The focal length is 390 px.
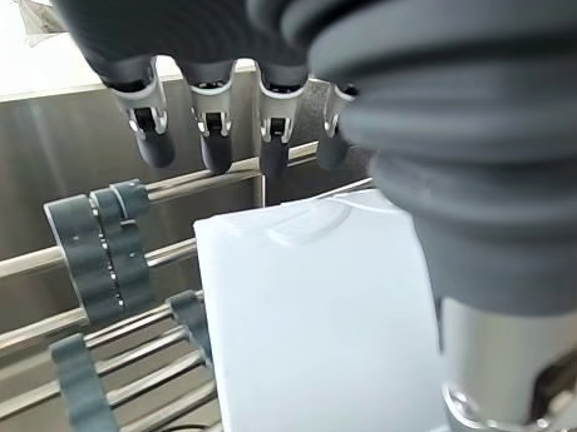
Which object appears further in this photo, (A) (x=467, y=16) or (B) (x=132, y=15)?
(B) (x=132, y=15)

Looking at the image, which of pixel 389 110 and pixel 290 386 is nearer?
pixel 389 110

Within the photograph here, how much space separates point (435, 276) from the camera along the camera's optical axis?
0.066 m

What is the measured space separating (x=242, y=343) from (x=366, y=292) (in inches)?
1.26

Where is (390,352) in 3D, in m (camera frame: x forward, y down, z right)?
(0.090, 0.032, 0.024)

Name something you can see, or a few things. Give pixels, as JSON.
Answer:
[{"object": "white cup", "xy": [320, 361]}, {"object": "rack", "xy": [18, 339]}]

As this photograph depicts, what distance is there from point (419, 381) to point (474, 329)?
2.9 cm

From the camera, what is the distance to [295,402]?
83 mm

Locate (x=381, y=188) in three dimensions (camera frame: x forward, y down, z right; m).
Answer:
(0.064, -0.004, 0.015)

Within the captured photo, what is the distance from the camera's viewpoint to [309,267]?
9.6cm

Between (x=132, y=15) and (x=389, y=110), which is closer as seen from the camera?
(x=389, y=110)

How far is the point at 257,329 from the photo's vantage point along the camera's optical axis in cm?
8.8

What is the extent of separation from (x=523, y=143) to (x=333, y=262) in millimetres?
57

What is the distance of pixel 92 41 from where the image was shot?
0.081 metres

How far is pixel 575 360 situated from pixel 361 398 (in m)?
0.042

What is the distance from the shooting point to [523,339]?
0.208 feet

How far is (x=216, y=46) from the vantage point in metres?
0.084

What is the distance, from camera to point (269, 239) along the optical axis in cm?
9.9
